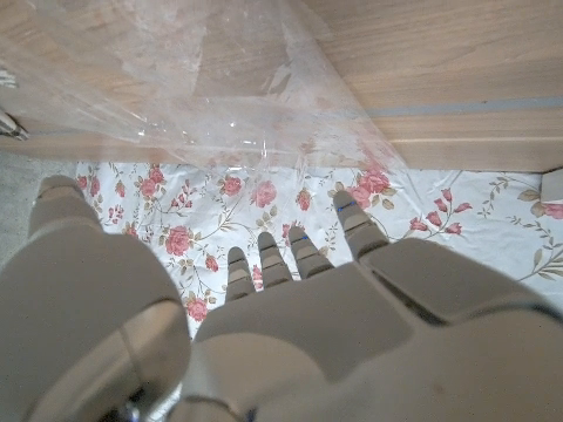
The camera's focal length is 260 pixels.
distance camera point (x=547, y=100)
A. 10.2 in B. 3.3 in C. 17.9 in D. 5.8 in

A.

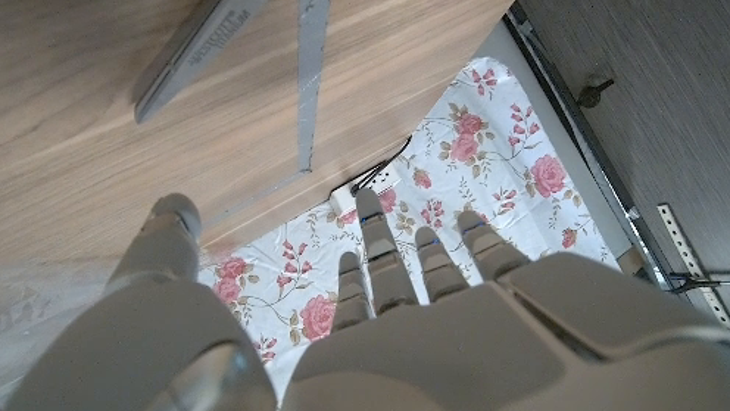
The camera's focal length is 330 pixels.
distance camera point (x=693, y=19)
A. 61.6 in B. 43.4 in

B.

